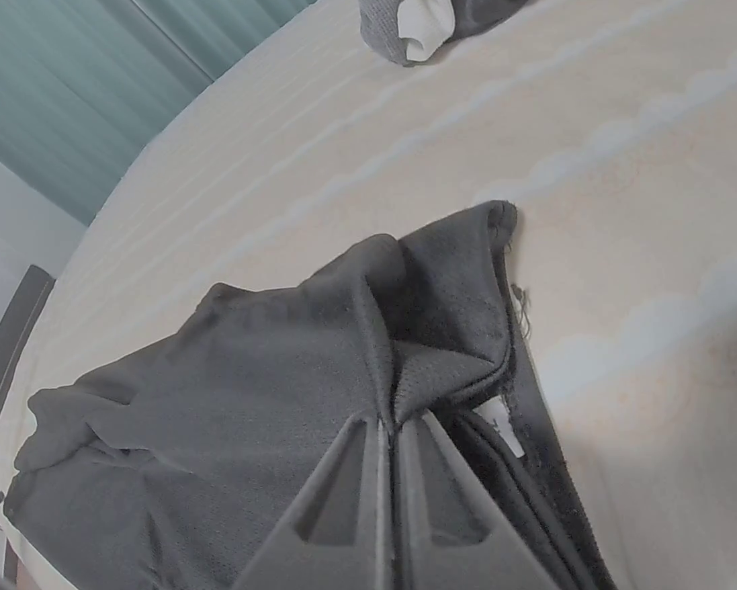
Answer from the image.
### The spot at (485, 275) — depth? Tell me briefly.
11.1 cm from the camera.

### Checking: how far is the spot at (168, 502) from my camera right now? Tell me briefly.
Maybe 16.3 cm.

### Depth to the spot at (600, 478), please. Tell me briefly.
7.9 cm or so.

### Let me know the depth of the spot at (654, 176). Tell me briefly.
It's about 9.9 cm away.

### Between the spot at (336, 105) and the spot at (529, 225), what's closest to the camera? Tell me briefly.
That's the spot at (529, 225).

